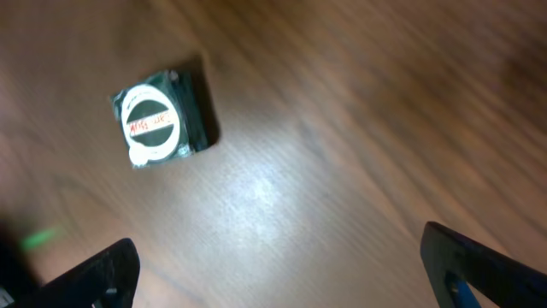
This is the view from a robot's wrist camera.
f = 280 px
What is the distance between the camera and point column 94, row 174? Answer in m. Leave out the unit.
0.274
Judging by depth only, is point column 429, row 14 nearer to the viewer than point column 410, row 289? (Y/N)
Y
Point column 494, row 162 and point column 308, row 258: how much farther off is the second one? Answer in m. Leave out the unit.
0.055
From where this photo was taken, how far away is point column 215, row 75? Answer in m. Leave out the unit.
0.203
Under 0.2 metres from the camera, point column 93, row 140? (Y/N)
N
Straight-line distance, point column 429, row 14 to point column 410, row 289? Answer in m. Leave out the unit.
0.172
